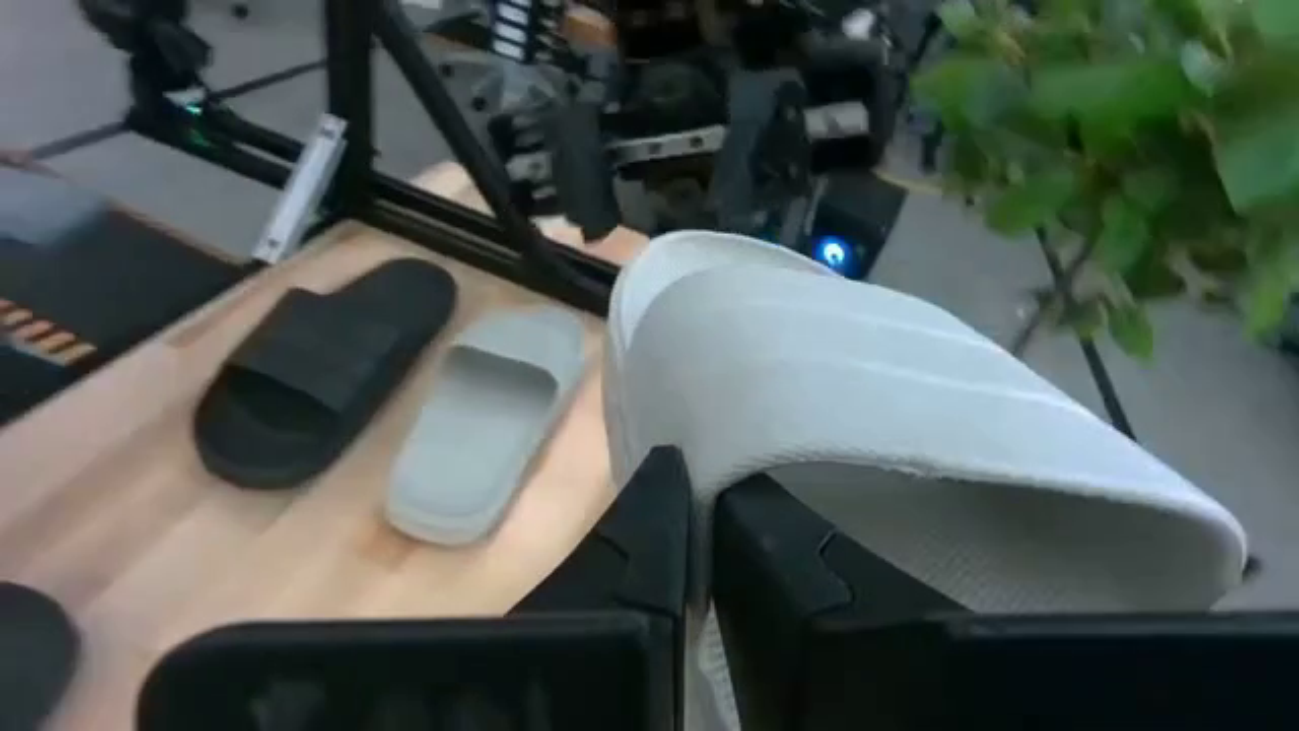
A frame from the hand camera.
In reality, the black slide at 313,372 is 0.104 m wide.
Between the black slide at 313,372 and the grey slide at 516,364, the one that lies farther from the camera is the grey slide.
